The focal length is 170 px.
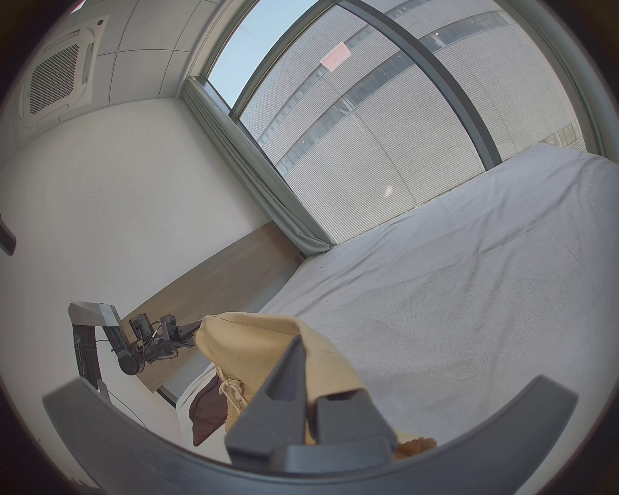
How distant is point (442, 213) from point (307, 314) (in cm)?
73.0

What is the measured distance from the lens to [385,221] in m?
1.140

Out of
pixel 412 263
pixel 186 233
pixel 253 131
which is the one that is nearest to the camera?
pixel 412 263

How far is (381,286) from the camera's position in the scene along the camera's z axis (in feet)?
1.659

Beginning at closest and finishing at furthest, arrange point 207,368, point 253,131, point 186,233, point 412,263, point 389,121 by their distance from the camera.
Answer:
point 412,263 → point 207,368 → point 389,121 → point 186,233 → point 253,131

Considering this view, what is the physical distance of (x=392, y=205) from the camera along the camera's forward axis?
3.515ft

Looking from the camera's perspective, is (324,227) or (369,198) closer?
(369,198)

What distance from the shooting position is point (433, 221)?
62.5 cm

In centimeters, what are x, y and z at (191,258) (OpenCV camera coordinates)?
(-76.0, 6.6, 94.6)

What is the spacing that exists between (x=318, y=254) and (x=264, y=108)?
4.430 feet

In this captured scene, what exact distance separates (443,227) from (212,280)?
1.229 metres

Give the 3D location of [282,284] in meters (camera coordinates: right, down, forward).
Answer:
(-0.203, 0.281, 1.268)

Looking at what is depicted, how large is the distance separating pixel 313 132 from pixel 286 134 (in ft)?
0.790

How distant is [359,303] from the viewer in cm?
50.4

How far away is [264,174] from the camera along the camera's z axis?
4.048ft

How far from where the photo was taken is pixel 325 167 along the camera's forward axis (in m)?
1.181

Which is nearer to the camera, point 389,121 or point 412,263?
point 412,263

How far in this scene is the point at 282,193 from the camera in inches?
49.88

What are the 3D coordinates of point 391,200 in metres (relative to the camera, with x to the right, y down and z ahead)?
(0.572, -0.330, 1.059)

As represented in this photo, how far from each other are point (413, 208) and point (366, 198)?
34.3 cm

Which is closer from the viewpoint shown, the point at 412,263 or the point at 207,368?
the point at 412,263

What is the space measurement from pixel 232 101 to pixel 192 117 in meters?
0.464

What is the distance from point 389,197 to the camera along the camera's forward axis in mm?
1056
